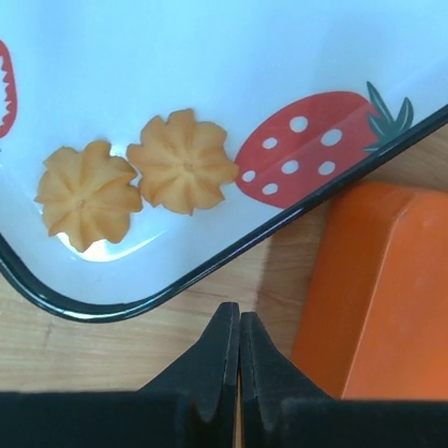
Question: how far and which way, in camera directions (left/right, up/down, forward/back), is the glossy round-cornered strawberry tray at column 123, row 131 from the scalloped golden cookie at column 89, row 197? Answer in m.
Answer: Right 0.015 m, up 0.027 m, back 0.003 m.

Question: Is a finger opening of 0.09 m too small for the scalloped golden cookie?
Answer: No.

